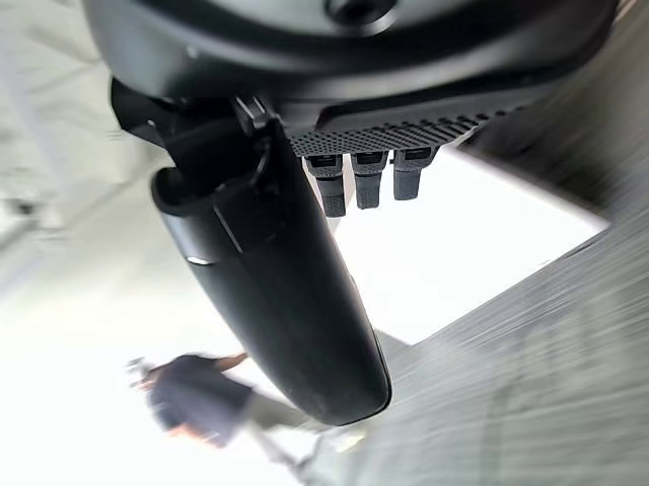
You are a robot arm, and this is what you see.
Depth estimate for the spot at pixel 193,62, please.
49 millimeters

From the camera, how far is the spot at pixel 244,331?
73 millimeters

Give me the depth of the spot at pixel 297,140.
79 millimeters

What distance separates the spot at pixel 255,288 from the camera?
67 millimeters

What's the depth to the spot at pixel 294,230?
66 millimeters

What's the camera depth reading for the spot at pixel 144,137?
62 millimeters

